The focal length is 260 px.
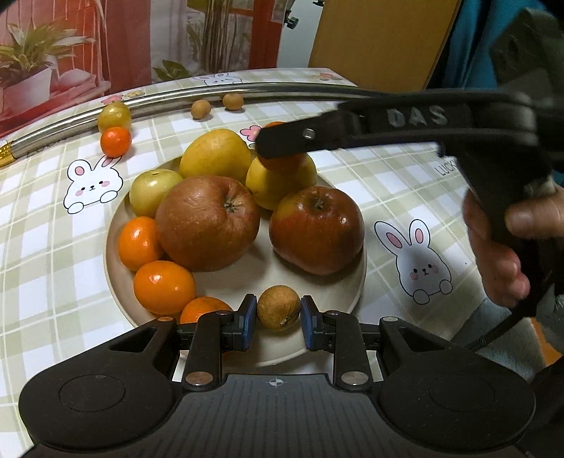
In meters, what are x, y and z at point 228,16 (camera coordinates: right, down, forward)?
(-0.131, -0.605, 0.518)

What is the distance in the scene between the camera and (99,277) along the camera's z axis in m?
0.171

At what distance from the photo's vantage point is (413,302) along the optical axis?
0.202 m

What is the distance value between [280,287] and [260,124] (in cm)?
25.6

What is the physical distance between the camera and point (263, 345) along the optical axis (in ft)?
0.497

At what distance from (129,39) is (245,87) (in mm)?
418

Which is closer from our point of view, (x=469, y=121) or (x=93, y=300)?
(x=469, y=121)

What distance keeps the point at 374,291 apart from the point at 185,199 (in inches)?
6.31

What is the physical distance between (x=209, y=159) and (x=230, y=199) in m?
0.053

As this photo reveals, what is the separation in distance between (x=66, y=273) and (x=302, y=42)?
1.199 metres

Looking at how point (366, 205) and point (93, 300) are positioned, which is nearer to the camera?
point (93, 300)

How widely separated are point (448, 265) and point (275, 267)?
0.186 metres

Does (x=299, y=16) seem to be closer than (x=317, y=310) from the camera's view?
No

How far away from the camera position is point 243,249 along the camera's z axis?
0.522 ft

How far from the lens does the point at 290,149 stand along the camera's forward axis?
0.122 m

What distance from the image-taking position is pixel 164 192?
0.173m

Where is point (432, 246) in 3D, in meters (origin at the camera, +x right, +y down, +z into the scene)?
(0.167, 0.009, 0.246)

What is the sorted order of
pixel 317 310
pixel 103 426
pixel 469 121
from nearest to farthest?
1. pixel 103 426
2. pixel 469 121
3. pixel 317 310

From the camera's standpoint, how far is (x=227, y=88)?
1.117ft

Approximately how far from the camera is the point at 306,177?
186mm

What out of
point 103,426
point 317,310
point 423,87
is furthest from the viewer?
point 423,87

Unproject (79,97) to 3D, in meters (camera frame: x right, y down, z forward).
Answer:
(-0.504, -0.360, 0.458)

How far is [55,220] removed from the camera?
0.627ft
